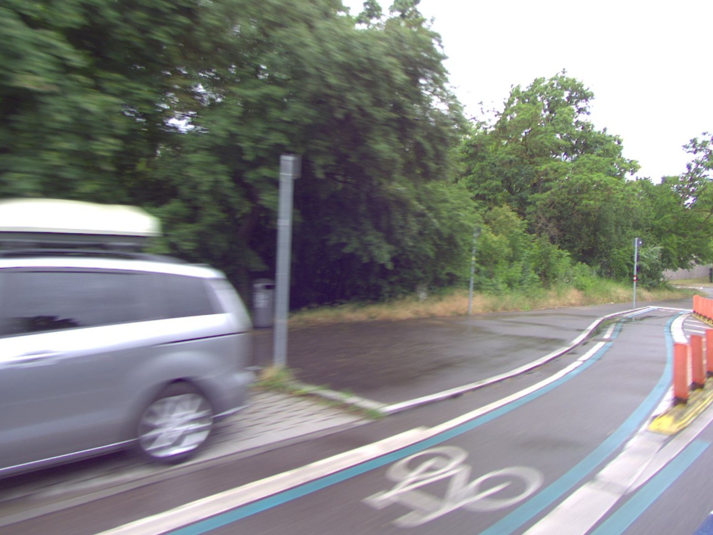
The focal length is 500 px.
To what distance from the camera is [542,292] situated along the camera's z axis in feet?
66.6

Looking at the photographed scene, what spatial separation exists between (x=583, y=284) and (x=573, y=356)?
51.3ft

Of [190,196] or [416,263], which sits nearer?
[190,196]

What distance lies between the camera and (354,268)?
15368 millimetres

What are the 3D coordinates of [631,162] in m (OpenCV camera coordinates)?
(18.50, -6.83, 34.55)

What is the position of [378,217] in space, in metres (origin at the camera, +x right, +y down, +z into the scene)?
(0.55, -1.22, 12.52)

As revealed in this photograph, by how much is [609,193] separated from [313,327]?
2099 centimetres

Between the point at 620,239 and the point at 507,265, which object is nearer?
the point at 507,265

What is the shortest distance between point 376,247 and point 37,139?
6.84m

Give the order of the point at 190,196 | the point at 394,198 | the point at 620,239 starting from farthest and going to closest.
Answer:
the point at 620,239 → the point at 394,198 → the point at 190,196

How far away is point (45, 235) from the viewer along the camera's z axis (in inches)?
143

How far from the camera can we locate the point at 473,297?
622 inches

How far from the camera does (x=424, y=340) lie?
9.74 metres

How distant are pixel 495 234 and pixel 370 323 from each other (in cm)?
849

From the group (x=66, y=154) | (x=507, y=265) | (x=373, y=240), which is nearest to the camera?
(x=66, y=154)

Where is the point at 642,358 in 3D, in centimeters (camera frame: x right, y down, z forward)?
(485, 149, 872)

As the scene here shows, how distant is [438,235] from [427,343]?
6057mm

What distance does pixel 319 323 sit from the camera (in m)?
11.5

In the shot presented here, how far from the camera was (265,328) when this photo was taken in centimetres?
1040

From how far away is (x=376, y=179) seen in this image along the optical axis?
12684 millimetres

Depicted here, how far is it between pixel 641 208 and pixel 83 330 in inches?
1329

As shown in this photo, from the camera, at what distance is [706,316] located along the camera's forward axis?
17.5m

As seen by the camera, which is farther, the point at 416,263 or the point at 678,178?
the point at 678,178
